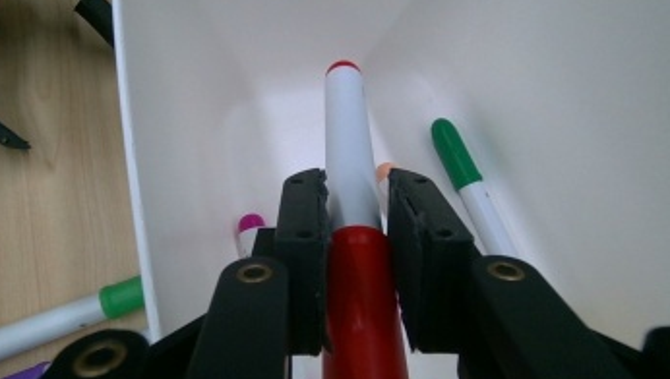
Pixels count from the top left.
How far away does the spot at pixel 308,107 sit from the point where this was shot?
Options: 26.7 centimeters | 14.0 centimeters | 7.3 centimeters | 3.8 centimeters
26.7 centimeters

Guess how far the spot at pixel 609,145 is from the lens.
Options: 32.1 centimeters | 10.5 centimeters | 18.3 centimeters
18.3 centimeters

Can you tell if the spot at pixel 256,29 is more than 48 centimeters away from the camera?
Options: No | Yes
No

How far is the spot at pixel 310,204 to the spot at pixel 335,352 (cm)?
3.0 centimeters

How much distance separates the camera from the spot at pixel 107,314?
Options: 20.3 centimeters | 32.9 centimeters | 86.5 centimeters | 53.3 centimeters
20.3 centimeters

Which would the camera see as farther away: the spot at pixel 74,26 or the spot at pixel 310,204?
Options: the spot at pixel 310,204 | the spot at pixel 74,26
the spot at pixel 74,26

